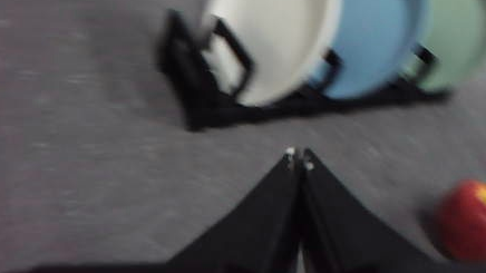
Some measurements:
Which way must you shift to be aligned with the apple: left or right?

right

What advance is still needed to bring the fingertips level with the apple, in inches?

10.4 inches

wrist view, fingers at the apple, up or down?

down

